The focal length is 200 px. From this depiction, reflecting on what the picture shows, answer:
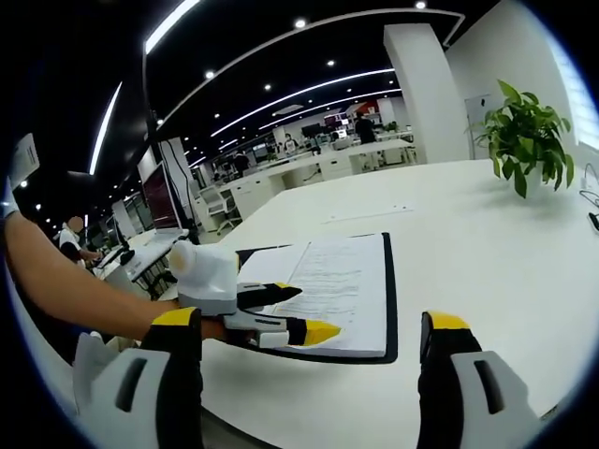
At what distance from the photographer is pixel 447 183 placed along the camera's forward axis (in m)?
0.604

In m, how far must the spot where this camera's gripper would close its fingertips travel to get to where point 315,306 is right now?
0.186

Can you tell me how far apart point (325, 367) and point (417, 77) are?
117.66 inches

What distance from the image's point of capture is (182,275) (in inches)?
6.24

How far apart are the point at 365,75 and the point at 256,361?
5.678m

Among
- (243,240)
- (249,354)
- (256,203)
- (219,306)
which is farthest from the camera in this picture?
(256,203)

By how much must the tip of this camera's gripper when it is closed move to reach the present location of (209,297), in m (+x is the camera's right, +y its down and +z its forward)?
(-0.098, 0.004, 0.040)

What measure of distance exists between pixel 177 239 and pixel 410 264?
627mm

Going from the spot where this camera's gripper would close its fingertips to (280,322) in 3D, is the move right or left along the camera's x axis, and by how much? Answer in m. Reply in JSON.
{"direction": "left", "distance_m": 0.033}

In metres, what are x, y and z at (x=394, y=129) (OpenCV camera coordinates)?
(2.478, -2.845, 4.714)

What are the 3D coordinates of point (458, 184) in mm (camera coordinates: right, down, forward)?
(563, -168, 567)

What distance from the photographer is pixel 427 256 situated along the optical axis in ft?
1.068

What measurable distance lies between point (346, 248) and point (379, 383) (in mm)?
298

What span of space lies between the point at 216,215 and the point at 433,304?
3627 mm

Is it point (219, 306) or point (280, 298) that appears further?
point (280, 298)

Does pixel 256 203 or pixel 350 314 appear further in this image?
pixel 256 203

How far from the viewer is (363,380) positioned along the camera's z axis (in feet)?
0.572

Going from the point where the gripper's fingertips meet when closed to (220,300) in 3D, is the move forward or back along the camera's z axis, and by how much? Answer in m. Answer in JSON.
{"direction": "forward", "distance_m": 0.044}

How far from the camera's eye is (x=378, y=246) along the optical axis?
1.308ft

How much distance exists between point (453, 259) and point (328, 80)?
5.333m

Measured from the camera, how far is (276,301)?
0.269m

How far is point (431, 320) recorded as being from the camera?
0.082m

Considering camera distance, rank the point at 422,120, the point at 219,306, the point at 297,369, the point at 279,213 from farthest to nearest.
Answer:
the point at 422,120 > the point at 279,213 > the point at 297,369 > the point at 219,306

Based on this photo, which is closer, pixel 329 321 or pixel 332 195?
pixel 329 321

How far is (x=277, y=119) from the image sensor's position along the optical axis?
215.97 inches

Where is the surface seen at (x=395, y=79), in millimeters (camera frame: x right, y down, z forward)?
(2875, -4916, 4574)

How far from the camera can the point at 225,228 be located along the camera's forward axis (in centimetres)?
343.2
